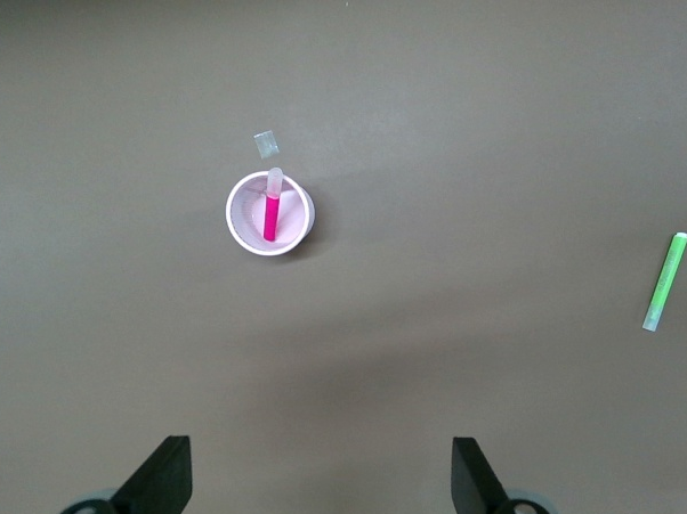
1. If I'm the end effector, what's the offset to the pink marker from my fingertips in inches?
2.7 left / 5.7 up / 12.3 forward
